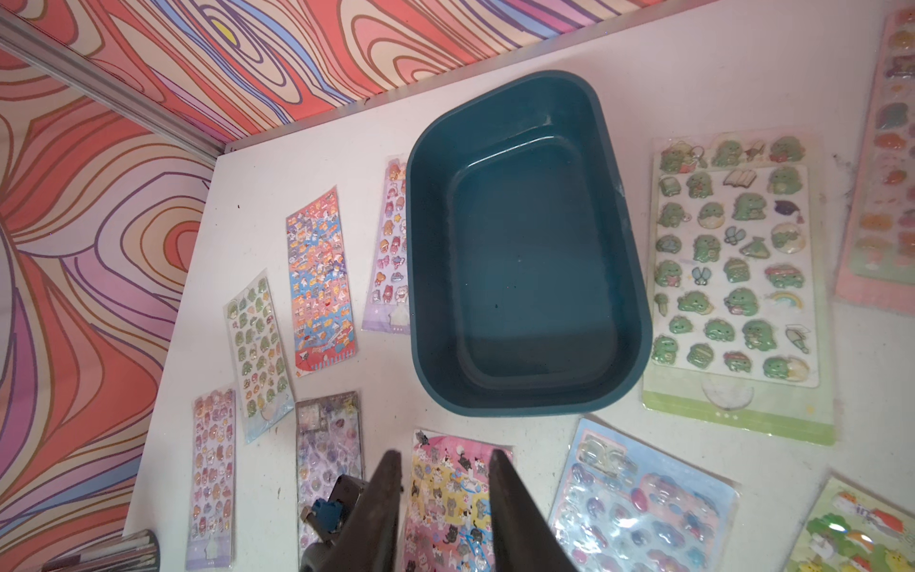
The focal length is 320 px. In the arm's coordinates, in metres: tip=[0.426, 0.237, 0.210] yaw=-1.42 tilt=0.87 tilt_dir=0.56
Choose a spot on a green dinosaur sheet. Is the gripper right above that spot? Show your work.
Green dinosaur sheet: pixel (733, 277)
Spot straight below the gripper: (547, 424)
Error right in the image ≈ 0.140 m
Error up in the image ≈ 0.096 m
Image right, in the arm's axes = (cos(yaw), sin(yaw)) = (cos(-1.42), sin(-1.42)) = (0.150, -0.989)
Image up, in the arm's axes = (-sin(yaw), cos(yaw)) = (0.989, 0.150)
Move = error right × image right + error up × image up = 0.140 × (0.150, -0.989) + 0.096 × (0.989, 0.150) = (0.116, -0.124) m
Goal = tip + move = (0.426, 0.237) + (0.116, -0.124) = (0.542, 0.113) m
Length of the move = √(0.116² + (-0.124)²) = 0.170 m
Lined up (within 0.02 m)? 0.170 ≥ 0.02, so no
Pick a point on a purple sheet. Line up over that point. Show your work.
Purple sheet: pixel (388, 248)
Spot straight below the gripper: (547, 424)
Error right in the image ≈ -0.166 m
Error up in the image ≈ 0.177 m
Image right, in the arm's axes = (cos(yaw), sin(yaw)) = (cos(-1.42), sin(-1.42)) = (0.150, -0.989)
Image up, in the arm's axes = (-sin(yaw), cos(yaw)) = (0.989, 0.150)
Move = error right × image right + error up × image up = -0.166 × (0.150, -0.989) + 0.177 × (0.989, 0.150) = (0.150, 0.191) m
Goal = tip + move = (0.426, 0.237) + (0.150, 0.191) = (0.576, 0.428) m
Length of the move = √(0.150² + 0.191²) = 0.243 m
Lined up before moving (within 0.02 m)? 0.243 ≥ 0.02, so no
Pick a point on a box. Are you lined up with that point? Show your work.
Box: pixel (524, 277)
Spot straight below the gripper: (547, 424)
Error right in the image ≈ -0.008 m
Error up in the image ≈ 0.119 m
Image right, in the arm's axes = (cos(yaw), sin(yaw)) = (cos(-1.42), sin(-1.42)) = (0.150, -0.989)
Image up, in the arm's axes = (-sin(yaw), cos(yaw)) = (0.989, 0.150)
Move = error right × image right + error up × image up = -0.008 × (0.150, -0.989) + 0.119 × (0.989, 0.150) = (0.116, 0.026) m
Goal = tip + move = (0.426, 0.237) + (0.116, 0.026) = (0.542, 0.263) m
Length of the move = √(0.116² + 0.026²) = 0.119 m
Lined up (within 0.02 m)? 0.119 ≥ 0.02, so no
